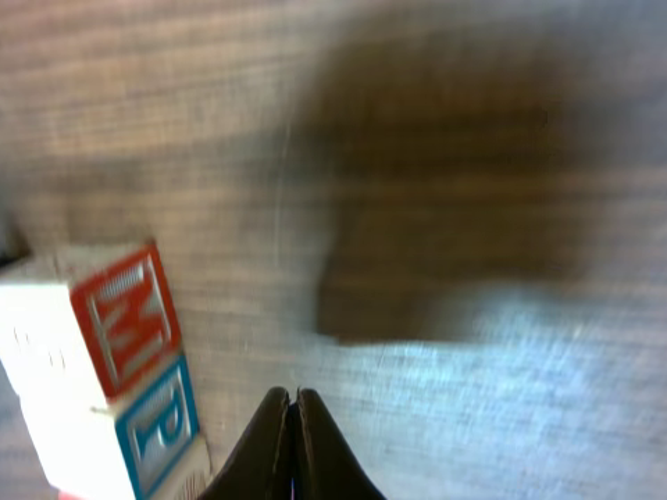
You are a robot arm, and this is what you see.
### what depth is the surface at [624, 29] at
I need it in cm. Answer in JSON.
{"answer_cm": 7}

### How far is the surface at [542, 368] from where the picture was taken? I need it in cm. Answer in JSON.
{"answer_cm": 10}

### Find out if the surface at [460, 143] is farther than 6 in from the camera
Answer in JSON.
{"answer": false}

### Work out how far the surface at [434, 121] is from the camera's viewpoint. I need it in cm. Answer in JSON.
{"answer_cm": 9}

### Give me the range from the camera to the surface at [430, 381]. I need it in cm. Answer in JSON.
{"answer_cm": 11}

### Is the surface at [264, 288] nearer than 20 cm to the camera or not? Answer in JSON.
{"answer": true}

